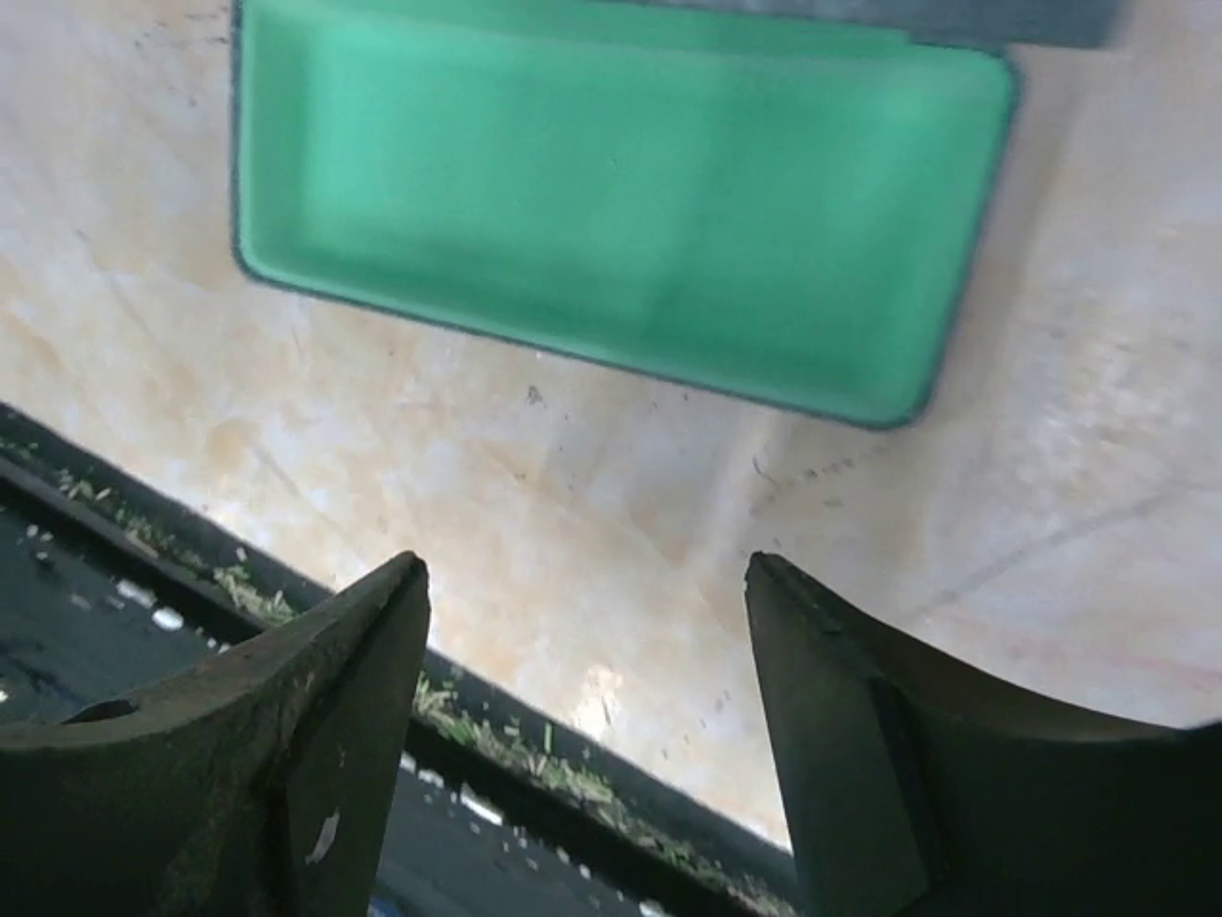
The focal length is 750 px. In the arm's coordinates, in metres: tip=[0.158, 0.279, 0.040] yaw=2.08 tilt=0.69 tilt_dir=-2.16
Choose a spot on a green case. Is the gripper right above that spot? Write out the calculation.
Green case: at (728, 201)
Spot straight below the gripper: (644, 513)
Gap right in the picture ≈ 0.018 m
Gap up in the picture ≈ 0.071 m
Picture right, in the arm's axes = (cos(yaw), sin(yaw)) = (cos(2.08), sin(2.08)) = (-0.487, 0.873)
Picture up, in the arm's axes = (-sin(yaw), cos(yaw)) = (-0.873, -0.487)
Move = gap right × picture right + gap up × picture up = 0.018 × (-0.487, 0.873) + 0.071 × (-0.873, -0.487) = (-0.071, -0.019) m
Goal = tip + move = (0.158, 0.279) + (-0.071, -0.019) = (0.087, 0.260) m
Length of the move = √((-0.071)² + (-0.019)²) = 0.073 m
Lined up (within 0.02 m)? 0.073 ≥ 0.02, so no
